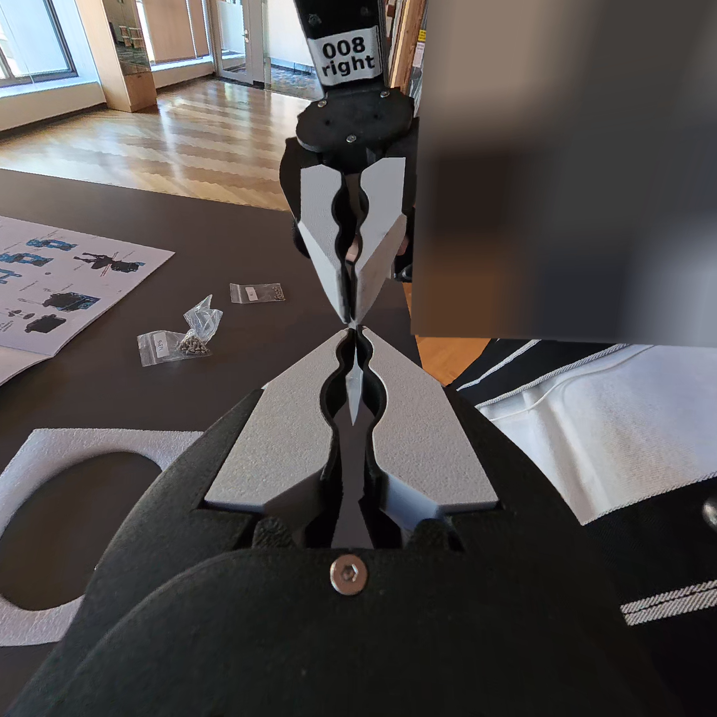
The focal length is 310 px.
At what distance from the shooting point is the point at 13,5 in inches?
136.82

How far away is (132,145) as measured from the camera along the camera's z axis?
146.99 inches

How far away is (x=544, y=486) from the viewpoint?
0.221ft

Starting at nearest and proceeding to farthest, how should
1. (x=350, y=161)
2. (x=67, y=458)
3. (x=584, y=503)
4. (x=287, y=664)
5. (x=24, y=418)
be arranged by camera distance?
1. (x=287, y=664)
2. (x=584, y=503)
3. (x=350, y=161)
4. (x=67, y=458)
5. (x=24, y=418)

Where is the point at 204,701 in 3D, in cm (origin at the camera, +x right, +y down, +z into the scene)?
(-1.9, 4.3, 3.9)

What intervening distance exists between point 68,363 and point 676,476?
0.424 m

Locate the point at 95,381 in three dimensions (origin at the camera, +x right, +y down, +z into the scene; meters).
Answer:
(-0.230, 0.019, 0.271)

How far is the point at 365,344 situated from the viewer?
120 millimetres

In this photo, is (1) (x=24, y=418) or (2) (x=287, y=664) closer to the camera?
(2) (x=287, y=664)

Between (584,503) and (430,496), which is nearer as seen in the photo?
(430,496)

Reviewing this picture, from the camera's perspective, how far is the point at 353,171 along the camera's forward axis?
198 mm

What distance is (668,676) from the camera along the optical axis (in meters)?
0.114

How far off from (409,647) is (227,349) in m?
0.319

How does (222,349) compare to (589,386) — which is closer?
(589,386)

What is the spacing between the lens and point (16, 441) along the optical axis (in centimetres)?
22.7

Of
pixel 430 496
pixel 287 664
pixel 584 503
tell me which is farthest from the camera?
pixel 584 503

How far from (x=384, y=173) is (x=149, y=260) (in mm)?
369

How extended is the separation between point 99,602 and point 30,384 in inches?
12.28

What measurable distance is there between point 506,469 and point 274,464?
5.4 cm

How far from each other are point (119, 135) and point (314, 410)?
5579 millimetres

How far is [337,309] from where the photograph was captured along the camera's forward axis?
0.520 feet

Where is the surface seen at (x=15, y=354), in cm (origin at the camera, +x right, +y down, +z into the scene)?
(-30.0, -0.4, 27.2)

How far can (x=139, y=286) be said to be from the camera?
0.368 metres
